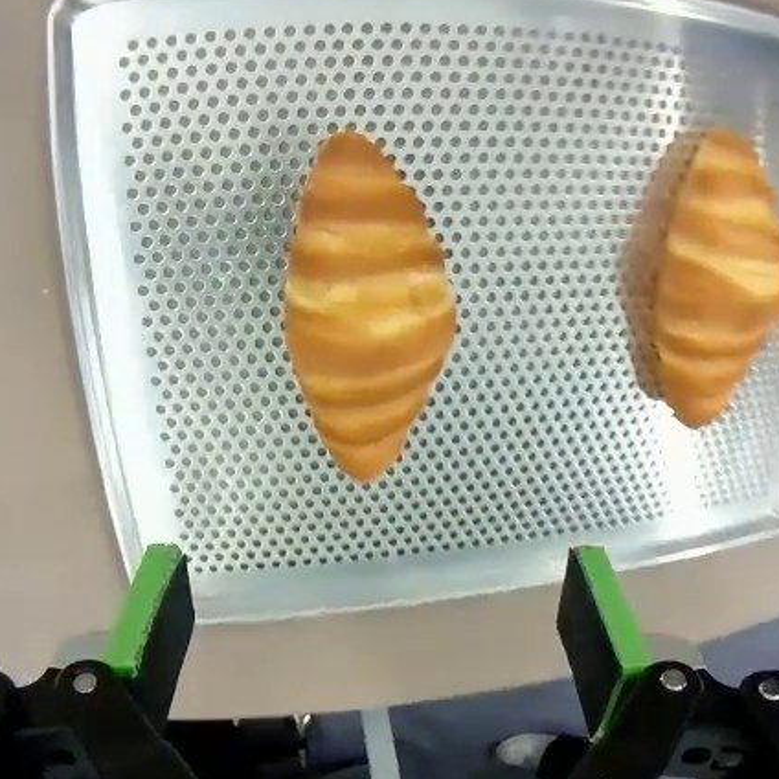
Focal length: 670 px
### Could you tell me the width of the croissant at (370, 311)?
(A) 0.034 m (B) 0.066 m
(B)

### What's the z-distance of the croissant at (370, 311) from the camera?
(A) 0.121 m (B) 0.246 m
(B)

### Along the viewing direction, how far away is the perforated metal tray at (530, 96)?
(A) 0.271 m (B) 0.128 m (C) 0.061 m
(A)

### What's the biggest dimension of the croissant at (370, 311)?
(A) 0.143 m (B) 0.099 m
(A)

